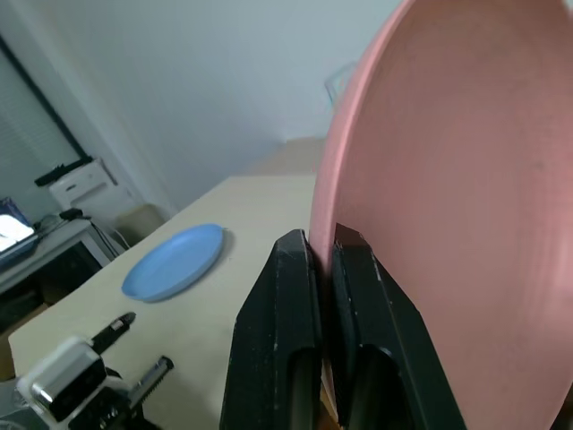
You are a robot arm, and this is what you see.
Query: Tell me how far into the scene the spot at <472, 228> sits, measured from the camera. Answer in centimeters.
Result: About 14.8 centimeters
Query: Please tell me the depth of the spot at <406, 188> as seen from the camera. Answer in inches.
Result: About 4.8 inches
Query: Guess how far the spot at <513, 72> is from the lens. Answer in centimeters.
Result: About 14.6 centimeters
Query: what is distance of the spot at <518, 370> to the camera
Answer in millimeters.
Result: About 159 millimeters
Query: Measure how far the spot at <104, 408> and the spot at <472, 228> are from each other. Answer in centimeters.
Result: About 26.9 centimeters
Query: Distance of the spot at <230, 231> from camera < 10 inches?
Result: No
